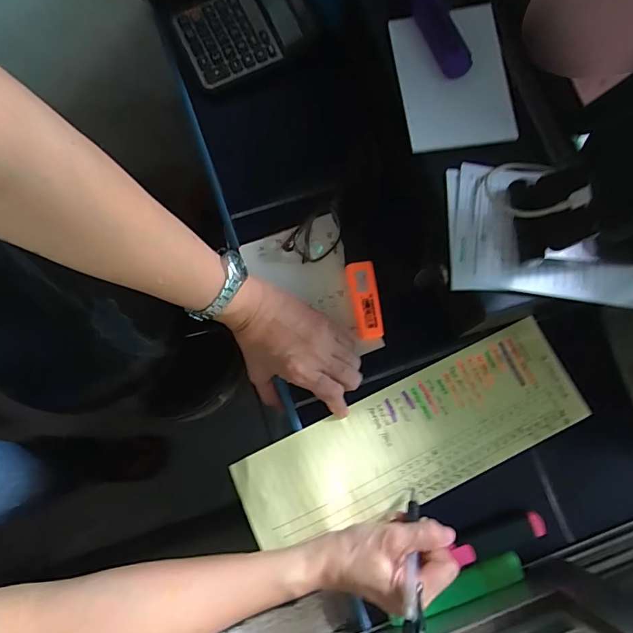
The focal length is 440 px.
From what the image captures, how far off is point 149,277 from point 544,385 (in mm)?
367

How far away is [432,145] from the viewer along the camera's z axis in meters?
0.368

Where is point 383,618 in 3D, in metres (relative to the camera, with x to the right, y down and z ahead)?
(0.059, 0.266, 0.370)

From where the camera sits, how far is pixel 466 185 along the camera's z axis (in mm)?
359

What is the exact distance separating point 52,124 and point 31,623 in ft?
0.982

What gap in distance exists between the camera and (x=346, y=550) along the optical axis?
32.8 centimetres

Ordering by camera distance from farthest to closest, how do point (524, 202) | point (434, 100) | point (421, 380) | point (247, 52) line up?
point (247, 52) > point (421, 380) > point (434, 100) > point (524, 202)

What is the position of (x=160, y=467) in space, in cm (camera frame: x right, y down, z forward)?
(-40.3, 39.2, 110.2)

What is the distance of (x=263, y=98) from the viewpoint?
0.474 meters

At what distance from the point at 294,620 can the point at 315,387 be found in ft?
0.720

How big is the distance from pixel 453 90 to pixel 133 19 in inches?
16.03

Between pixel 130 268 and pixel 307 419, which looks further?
pixel 307 419

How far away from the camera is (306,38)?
48.2 centimetres

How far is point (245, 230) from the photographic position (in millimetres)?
453

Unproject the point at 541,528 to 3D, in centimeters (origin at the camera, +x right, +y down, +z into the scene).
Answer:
(19.9, 18.8, 37.9)

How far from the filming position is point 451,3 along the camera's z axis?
0.394 m

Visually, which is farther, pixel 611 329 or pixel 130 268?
pixel 611 329

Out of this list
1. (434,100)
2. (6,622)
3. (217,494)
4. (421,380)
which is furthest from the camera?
(217,494)

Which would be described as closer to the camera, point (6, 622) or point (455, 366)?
point (6, 622)

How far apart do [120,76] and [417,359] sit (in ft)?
1.884

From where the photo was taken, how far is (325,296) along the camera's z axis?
43.3 cm

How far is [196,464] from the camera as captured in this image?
3.646 ft

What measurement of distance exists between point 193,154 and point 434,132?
48.7 centimetres
